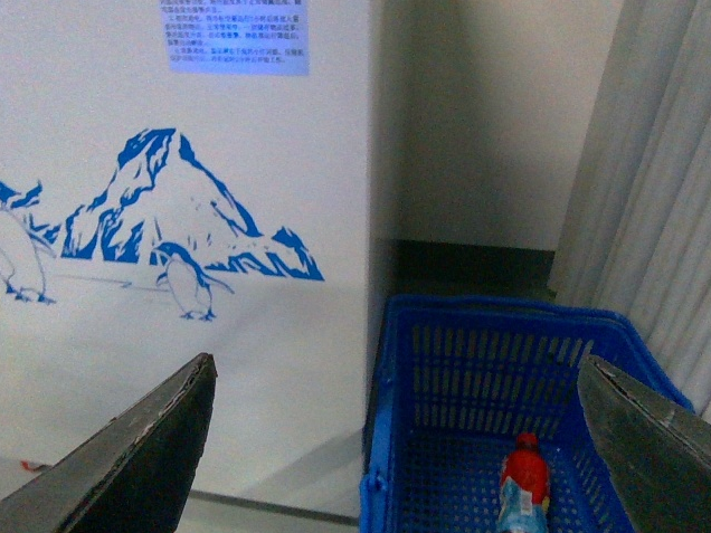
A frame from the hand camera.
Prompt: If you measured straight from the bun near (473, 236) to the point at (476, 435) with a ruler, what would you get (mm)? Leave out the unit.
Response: Not in this picture.

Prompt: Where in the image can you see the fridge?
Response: (168, 132)

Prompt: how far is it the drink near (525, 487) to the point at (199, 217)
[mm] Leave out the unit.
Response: 561

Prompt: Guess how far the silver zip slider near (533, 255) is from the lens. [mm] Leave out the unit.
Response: Not found.

